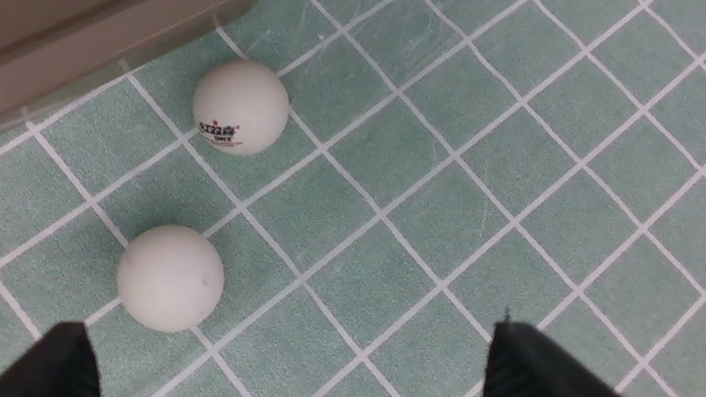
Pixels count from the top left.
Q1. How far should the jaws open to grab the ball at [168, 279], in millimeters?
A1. 38

